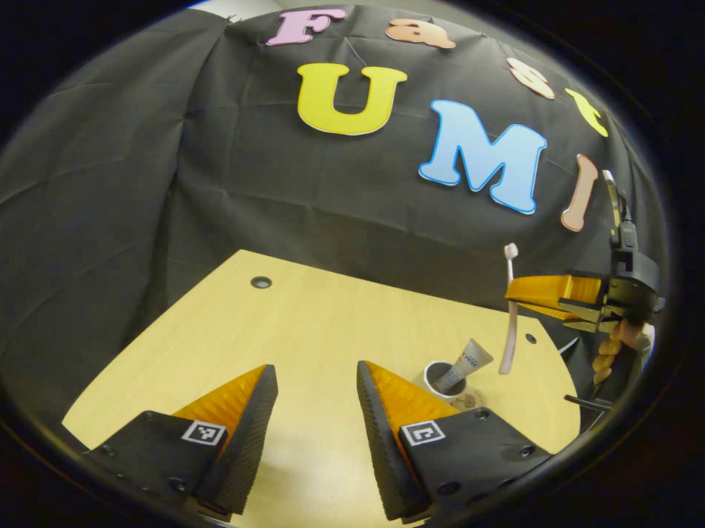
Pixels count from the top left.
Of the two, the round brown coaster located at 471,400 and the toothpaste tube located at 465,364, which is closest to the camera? toothpaste tube
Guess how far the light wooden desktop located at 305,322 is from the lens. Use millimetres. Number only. 490
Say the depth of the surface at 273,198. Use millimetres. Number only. 729
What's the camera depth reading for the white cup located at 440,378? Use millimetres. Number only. 341
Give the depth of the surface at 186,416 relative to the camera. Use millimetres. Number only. 61
